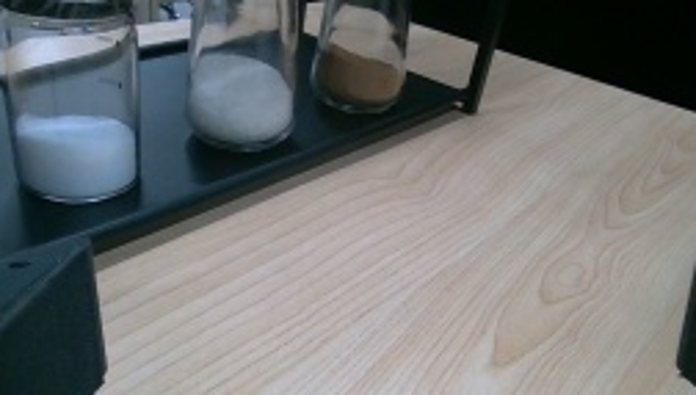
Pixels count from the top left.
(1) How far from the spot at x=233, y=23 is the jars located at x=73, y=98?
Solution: about 10.3 cm
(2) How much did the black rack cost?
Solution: The photo doesn't show what the rack cost, so I can't tell.
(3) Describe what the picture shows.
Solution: Three clear glass containers, two with white contents and one with brown powder, stand on a black rack on a light wood-grain surface, with dark gripper fingers at the lower edges.
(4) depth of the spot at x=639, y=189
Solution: about 43.0 cm
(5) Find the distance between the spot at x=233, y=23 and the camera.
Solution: about 34.1 cm
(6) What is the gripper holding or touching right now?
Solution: Nothing that can be seen.
